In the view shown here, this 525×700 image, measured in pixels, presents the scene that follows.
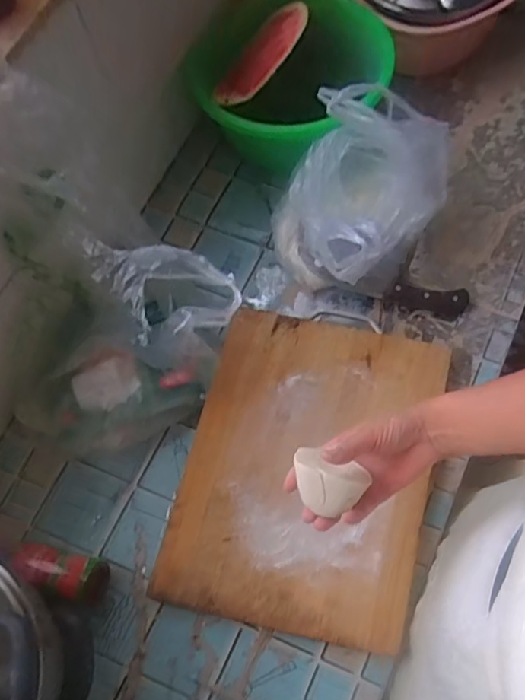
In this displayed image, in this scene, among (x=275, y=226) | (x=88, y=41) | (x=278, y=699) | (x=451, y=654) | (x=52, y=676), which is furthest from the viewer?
(x=275, y=226)

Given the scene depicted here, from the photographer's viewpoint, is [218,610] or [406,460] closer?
[406,460]

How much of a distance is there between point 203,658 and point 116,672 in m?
0.10

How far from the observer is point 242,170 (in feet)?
2.85

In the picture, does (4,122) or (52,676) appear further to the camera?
(4,122)

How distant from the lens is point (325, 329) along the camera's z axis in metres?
0.71

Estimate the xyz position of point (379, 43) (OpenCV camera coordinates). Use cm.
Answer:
(17.7, -41.5, 84.9)

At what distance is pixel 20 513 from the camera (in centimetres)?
64.8

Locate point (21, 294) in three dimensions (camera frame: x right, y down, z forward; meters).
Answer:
(-0.269, -0.048, 0.647)

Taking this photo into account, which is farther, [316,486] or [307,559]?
[307,559]

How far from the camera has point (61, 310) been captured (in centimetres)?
66.6

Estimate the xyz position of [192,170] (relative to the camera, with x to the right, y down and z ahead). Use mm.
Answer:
(-99, -254, 890)

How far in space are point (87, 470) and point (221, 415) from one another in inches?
7.41

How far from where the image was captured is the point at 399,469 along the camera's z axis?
0.44m

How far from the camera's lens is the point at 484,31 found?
872 millimetres

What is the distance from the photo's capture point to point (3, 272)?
2.067 ft

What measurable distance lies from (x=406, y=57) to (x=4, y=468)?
84.0cm

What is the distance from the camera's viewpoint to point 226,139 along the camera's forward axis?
88.4 centimetres

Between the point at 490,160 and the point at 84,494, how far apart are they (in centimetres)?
77.8

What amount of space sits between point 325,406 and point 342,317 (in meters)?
0.14

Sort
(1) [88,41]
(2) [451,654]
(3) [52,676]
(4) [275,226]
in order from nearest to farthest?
(2) [451,654] → (3) [52,676] → (1) [88,41] → (4) [275,226]

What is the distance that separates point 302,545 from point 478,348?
0.36 m

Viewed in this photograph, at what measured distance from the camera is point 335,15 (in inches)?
33.58
